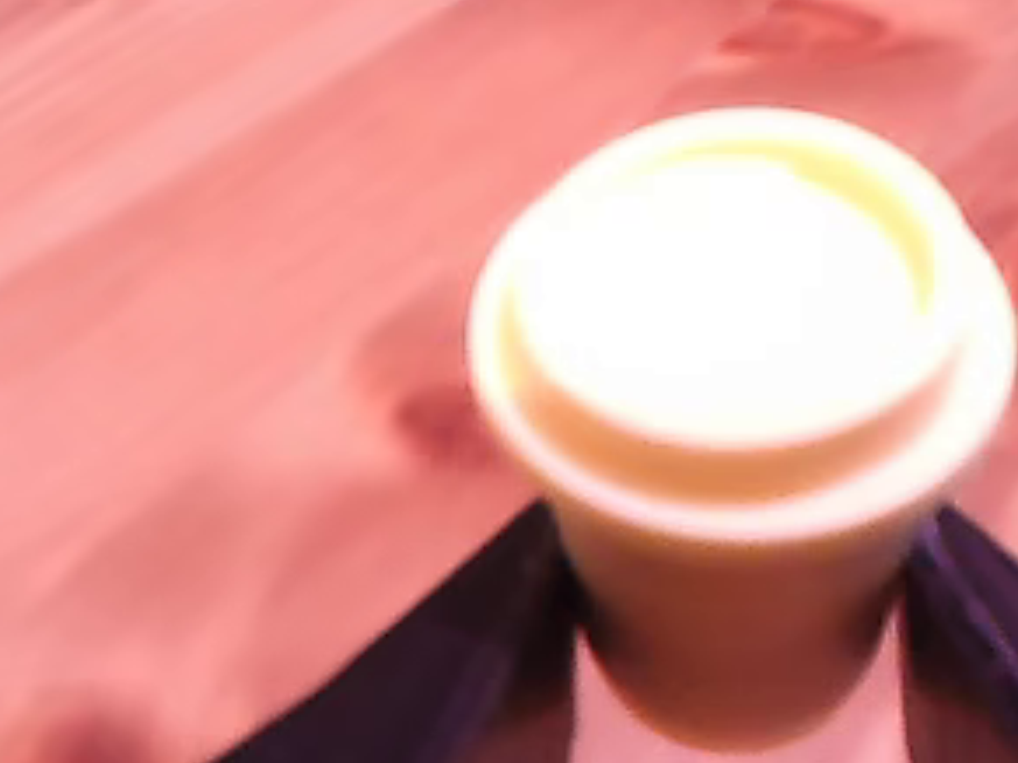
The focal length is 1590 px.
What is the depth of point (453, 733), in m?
0.093
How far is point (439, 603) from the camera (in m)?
0.110
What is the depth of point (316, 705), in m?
0.095
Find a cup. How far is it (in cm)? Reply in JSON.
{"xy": [743, 341], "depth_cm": 9.8}
